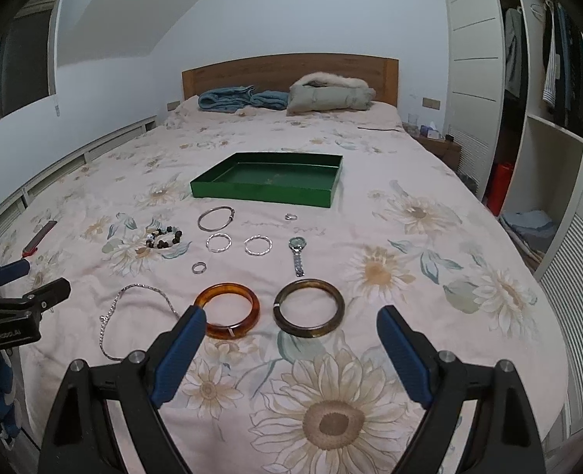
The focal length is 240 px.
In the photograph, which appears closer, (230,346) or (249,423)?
(249,423)

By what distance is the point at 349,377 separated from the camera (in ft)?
0.588

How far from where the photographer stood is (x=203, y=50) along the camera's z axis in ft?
4.985

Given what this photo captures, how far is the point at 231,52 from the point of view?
1519mm

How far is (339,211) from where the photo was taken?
40.2cm

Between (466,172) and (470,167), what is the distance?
65 millimetres

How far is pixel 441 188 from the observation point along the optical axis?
475mm

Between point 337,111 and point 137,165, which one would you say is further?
point 337,111

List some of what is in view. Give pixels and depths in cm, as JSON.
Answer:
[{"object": "bed", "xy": [431, 251], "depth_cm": 30.2}]

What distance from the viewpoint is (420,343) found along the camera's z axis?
75 mm

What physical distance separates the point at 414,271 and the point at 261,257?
0.667 feet

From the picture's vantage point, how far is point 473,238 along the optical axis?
31.8 cm

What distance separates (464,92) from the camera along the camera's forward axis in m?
1.152

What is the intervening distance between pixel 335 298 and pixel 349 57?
6.150ft

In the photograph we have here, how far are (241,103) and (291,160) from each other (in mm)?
1188

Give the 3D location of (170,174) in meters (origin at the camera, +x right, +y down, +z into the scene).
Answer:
(-0.348, -0.179, 0.606)

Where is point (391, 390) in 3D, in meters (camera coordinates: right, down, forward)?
(0.088, 0.134, 0.164)

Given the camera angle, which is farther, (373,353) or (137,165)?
(137,165)
